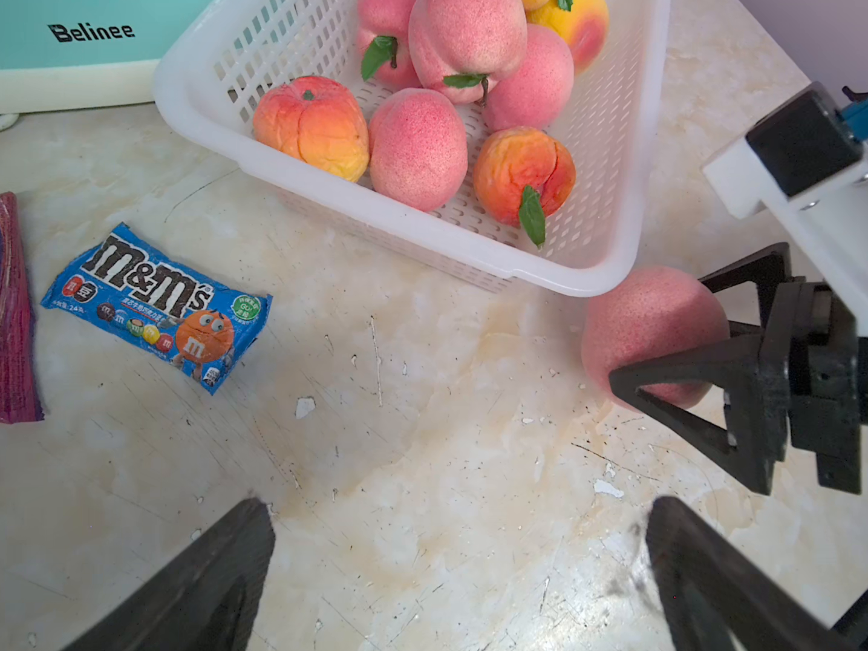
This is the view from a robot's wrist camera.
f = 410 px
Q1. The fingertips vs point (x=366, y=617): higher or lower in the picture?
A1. higher

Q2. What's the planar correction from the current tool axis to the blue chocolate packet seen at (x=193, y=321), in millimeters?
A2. left: 154, down: 34

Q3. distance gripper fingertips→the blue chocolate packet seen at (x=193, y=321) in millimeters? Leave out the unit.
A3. 215

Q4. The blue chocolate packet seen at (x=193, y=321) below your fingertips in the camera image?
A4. no

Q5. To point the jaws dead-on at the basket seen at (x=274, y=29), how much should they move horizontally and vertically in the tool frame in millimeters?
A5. left: 113, up: 112

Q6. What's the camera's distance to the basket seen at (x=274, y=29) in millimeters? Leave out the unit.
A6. 258

